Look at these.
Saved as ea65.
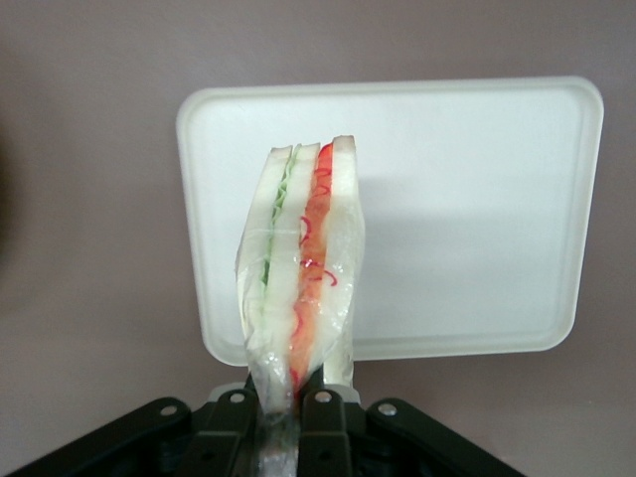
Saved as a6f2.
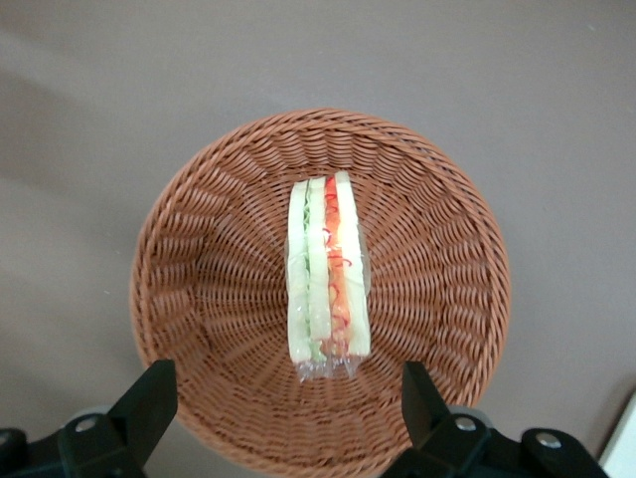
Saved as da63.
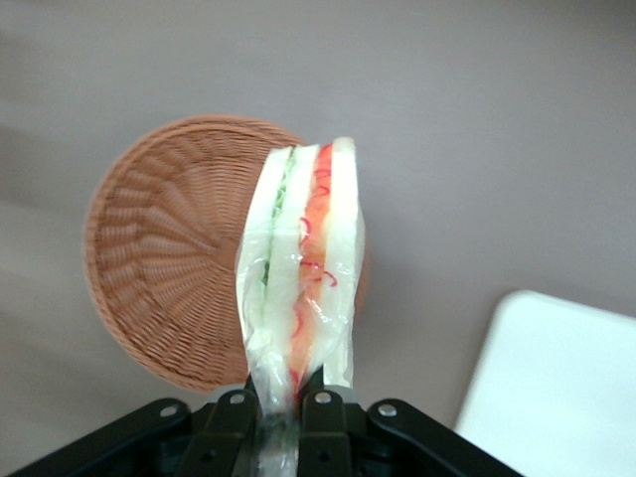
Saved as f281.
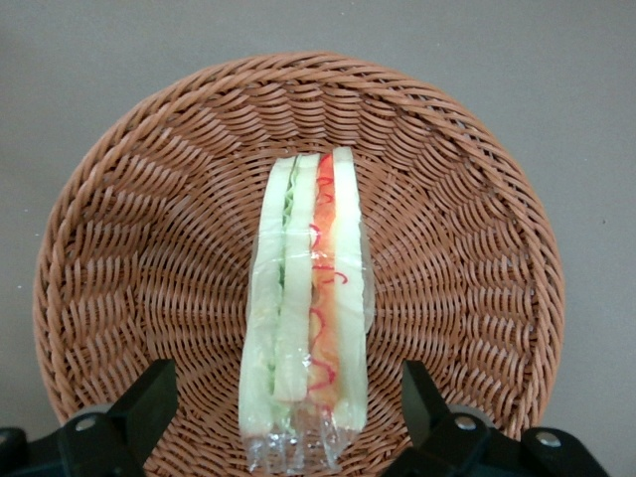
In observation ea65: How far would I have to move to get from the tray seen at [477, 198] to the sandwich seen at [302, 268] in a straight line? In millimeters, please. The direct distance between the tray seen at [477, 198] and the sandwich seen at [302, 268] works out to 282 mm.
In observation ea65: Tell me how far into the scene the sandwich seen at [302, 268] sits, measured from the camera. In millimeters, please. Judging by eye, the sandwich seen at [302, 268] is 138 mm from the camera.
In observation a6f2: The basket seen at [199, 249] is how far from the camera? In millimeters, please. The range from the camera to the basket seen at [199, 249] is 332 mm.
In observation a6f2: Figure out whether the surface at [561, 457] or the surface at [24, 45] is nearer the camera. Out of the surface at [24, 45] and the surface at [561, 457], closest to the camera is the surface at [561, 457].
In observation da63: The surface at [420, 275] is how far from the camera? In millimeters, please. Along the camera's viewing axis, the surface at [420, 275] is 444 mm out.
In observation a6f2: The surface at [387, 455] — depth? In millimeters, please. The z-distance from the camera to the surface at [387, 455] is 309 mm.
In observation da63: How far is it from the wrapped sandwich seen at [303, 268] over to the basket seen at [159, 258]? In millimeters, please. The real-world distance between the wrapped sandwich seen at [303, 268] and the basket seen at [159, 258] is approximately 346 mm.
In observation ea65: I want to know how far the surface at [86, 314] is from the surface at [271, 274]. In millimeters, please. The distance separating the surface at [86, 314] and the surface at [271, 274] is roughly 338 mm.
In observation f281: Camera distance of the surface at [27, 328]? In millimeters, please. The photo places the surface at [27, 328] at a depth of 267 mm.
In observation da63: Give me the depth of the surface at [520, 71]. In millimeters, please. From the lens, the surface at [520, 71] is about 409 mm away.
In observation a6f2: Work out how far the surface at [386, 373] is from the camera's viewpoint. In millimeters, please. The surface at [386, 373] has a depth from the camera of 343 mm.
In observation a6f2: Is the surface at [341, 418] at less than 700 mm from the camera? yes
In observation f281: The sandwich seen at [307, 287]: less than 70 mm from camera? no
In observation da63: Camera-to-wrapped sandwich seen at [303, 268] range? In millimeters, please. The wrapped sandwich seen at [303, 268] has a depth from the camera of 142 mm.
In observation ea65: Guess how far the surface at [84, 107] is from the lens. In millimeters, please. The surface at [84, 107] lies at roughly 340 mm from the camera.
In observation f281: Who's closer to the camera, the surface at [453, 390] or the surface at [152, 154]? Between the surface at [453, 390] and the surface at [152, 154], the lens is nearest to the surface at [152, 154].
